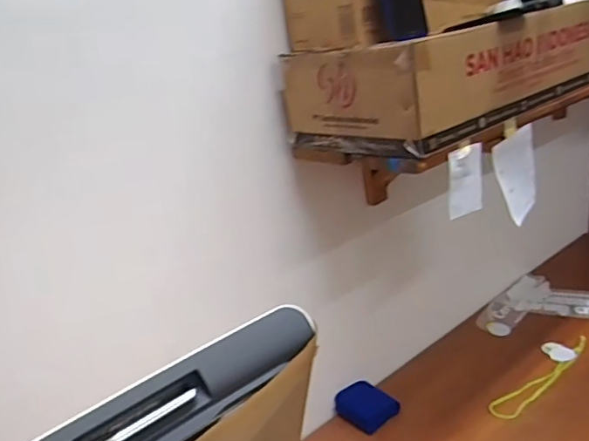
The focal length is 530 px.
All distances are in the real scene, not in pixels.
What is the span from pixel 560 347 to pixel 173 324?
3.115 feet

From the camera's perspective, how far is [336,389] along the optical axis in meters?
1.214

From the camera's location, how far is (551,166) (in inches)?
64.08

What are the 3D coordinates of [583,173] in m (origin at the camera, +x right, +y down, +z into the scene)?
(0.954, -0.155, 1.713)

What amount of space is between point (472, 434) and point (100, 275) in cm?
80.6

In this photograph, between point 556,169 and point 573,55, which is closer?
point 573,55

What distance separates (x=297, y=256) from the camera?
1.070 meters

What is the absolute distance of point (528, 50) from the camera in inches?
33.32

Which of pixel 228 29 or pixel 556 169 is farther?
pixel 556 169

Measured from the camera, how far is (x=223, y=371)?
54.9 centimetres

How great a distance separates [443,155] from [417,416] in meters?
0.647

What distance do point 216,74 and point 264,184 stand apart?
0.695 ft

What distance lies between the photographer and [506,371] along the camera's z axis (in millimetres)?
1237

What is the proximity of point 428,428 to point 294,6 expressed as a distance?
34.54 inches

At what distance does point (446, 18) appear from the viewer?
0.884 metres

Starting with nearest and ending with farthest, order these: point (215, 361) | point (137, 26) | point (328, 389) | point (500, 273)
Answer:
point (215, 361) < point (137, 26) < point (328, 389) < point (500, 273)

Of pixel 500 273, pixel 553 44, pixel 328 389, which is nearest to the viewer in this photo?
pixel 553 44

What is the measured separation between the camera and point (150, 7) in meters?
0.768

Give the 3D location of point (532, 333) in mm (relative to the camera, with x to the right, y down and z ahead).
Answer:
(623, 296, 1343)

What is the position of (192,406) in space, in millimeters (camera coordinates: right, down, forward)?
(-103, 189, 529)

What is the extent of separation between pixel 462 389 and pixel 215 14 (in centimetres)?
95.0

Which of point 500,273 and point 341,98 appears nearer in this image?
point 341,98

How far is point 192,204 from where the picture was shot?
0.872m
